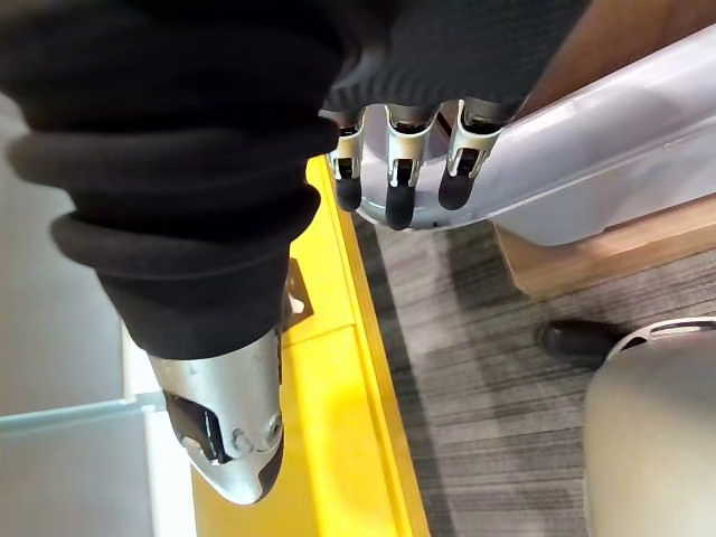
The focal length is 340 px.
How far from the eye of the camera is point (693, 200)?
1.064 feet

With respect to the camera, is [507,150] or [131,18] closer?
[131,18]

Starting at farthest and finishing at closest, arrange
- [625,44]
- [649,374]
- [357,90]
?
[625,44] > [649,374] > [357,90]

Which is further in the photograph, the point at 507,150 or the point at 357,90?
the point at 507,150

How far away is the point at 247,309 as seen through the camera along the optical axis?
53 mm

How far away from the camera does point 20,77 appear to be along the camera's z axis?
0.117ft

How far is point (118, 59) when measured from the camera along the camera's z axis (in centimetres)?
3.4

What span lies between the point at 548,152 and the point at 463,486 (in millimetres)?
627

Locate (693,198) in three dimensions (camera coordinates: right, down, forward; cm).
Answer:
(31.9, -7.6, 31.5)

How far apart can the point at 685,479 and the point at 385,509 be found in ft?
1.429

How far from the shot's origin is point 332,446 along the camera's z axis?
49.1 centimetres

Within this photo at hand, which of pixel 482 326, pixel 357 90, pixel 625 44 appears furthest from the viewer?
pixel 482 326

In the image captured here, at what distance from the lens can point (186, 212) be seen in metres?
0.044

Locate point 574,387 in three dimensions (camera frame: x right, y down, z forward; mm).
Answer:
(344, 164, 524)

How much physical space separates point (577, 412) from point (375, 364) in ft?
1.046

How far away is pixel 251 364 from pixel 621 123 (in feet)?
0.491

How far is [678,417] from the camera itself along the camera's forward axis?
93mm

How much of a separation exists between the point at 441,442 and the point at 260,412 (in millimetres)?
652

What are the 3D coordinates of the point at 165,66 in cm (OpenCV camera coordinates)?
(-1.9, -2.2, 3.6)

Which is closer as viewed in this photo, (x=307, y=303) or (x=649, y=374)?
(x=649, y=374)

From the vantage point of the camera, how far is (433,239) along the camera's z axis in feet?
2.223

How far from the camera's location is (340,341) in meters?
0.508

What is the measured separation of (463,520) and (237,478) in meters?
0.681
